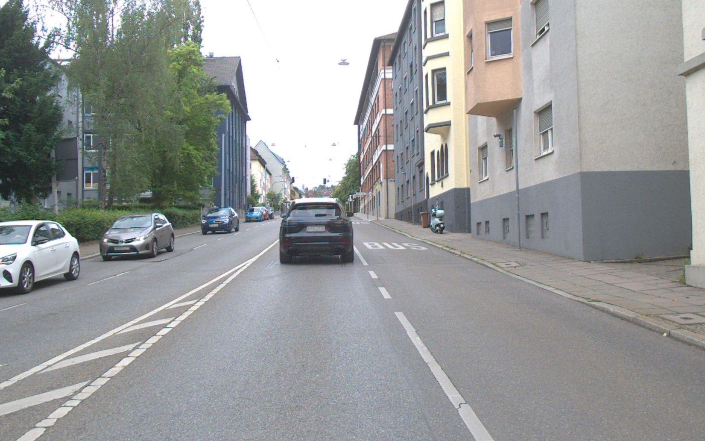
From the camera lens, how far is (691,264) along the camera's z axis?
1223cm

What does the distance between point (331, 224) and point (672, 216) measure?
27.6ft

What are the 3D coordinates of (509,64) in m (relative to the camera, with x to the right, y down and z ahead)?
(5.02, -4.77, 22.02)

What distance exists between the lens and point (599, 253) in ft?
55.6

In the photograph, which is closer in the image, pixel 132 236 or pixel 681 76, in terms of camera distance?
pixel 681 76

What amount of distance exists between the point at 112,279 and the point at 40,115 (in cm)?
1063

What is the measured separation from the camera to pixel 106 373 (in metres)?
6.65

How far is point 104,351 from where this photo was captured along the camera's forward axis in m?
7.71

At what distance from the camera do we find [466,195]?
3395 cm

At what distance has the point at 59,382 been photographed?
6.44 meters

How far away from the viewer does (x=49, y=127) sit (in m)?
25.1

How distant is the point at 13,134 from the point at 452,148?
19975 mm

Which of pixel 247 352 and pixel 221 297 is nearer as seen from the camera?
pixel 247 352

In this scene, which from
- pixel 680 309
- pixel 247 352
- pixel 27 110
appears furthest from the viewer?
pixel 27 110

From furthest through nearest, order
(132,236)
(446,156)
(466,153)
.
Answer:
(446,156) > (466,153) > (132,236)

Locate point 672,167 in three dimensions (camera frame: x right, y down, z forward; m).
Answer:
(7.90, -1.26, 17.05)

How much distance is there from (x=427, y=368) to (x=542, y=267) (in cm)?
1053

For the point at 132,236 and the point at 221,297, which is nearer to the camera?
the point at 221,297

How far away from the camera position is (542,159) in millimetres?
20069

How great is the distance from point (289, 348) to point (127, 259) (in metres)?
17.0

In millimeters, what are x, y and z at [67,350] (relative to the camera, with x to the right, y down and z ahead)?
(-3275, 1421, 7934)

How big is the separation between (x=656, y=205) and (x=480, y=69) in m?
7.70

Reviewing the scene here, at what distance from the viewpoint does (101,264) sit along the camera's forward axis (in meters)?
21.5
